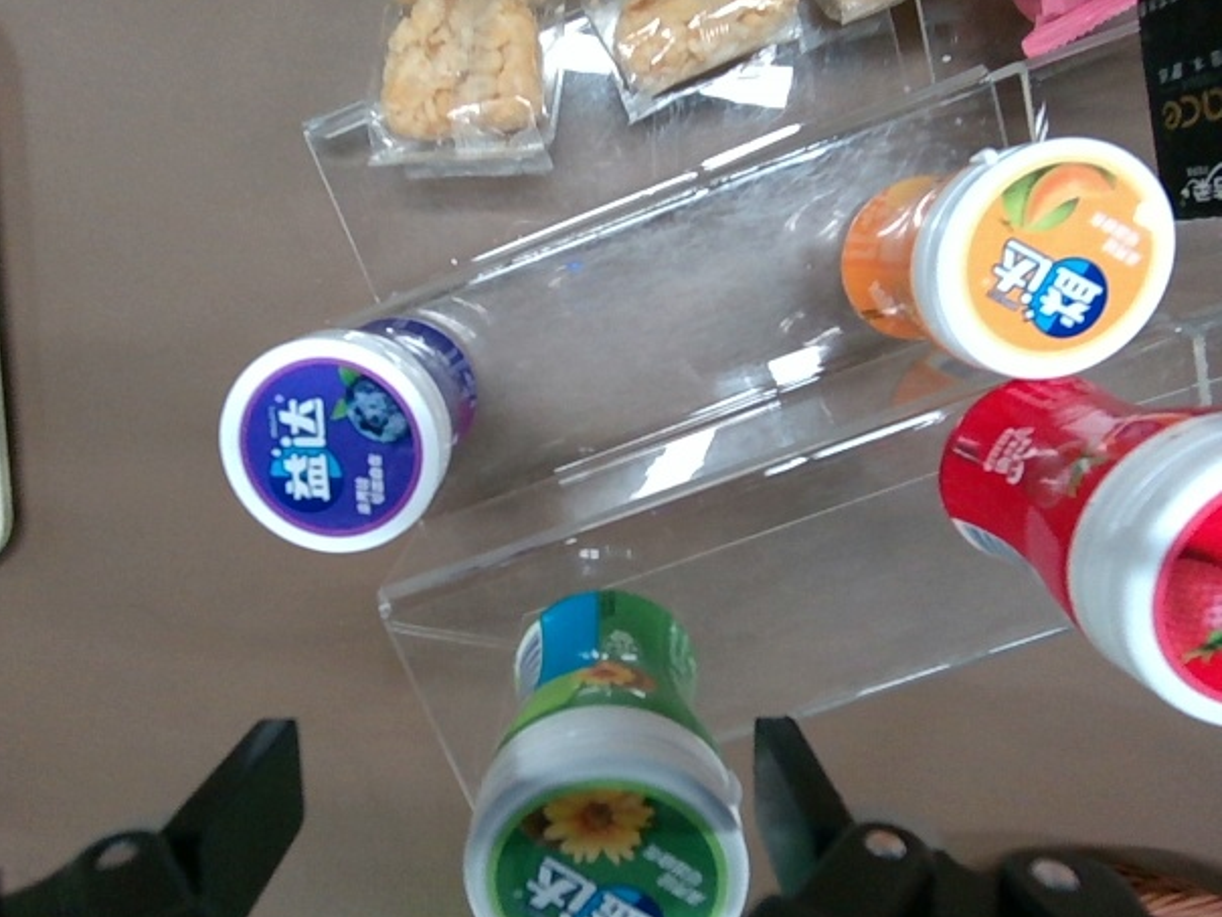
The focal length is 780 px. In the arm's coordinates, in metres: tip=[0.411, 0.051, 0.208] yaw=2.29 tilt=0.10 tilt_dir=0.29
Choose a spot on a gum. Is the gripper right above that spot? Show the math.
Gum: pixel (603, 835)
Where the gripper would land: (534, 726)
Gap right in the picture ≈ 0.014 m
Gap up in the picture ≈ -0.015 m
Picture right, in the arm's axes = (cos(yaw), sin(yaw)) = (cos(2.29), sin(2.29)) = (-0.659, 0.752)
Picture up, in the arm's axes = (-sin(yaw), cos(yaw)) = (-0.752, -0.659)
Move = gap right × picture right + gap up × picture up = 0.014 × (-0.659, 0.752) + (-0.015) × (-0.752, -0.659) = (0.002, 0.020) m
New position = tip + move = (0.411, 0.051) + (0.002, 0.020) = (0.413, 0.071) m
Distance to move = √(0.002² + 0.020²) = 0.02010 m
Lined up (within 0.02 m)? 0.02010 ≥ 0.02, so no
